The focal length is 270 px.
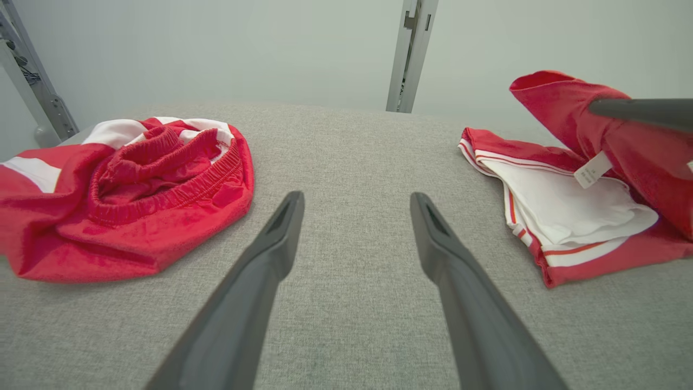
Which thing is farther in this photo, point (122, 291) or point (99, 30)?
point (99, 30)

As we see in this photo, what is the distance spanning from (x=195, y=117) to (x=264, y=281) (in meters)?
0.389

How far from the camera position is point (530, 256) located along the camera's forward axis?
0.221 m

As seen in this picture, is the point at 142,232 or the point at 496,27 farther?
the point at 496,27

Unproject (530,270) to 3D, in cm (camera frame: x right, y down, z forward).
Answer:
(15.1, 6.9, 21.1)

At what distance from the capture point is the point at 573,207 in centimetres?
23.6

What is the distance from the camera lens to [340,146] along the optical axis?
333 millimetres

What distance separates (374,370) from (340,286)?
55mm

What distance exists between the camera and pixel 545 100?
23.3 centimetres

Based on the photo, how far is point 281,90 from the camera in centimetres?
73.8

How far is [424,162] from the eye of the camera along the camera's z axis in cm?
31.5

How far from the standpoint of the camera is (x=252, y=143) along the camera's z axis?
12.74 inches

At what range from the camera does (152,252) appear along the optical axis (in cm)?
17.4

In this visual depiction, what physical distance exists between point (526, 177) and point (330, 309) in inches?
9.24

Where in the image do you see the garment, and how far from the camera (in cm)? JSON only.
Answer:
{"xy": [563, 211], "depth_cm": 23.3}

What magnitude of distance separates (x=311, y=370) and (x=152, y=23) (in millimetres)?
845

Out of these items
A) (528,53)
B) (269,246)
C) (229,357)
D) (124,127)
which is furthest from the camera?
(528,53)

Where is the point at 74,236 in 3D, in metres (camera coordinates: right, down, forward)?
(-0.181, 0.034, 0.167)
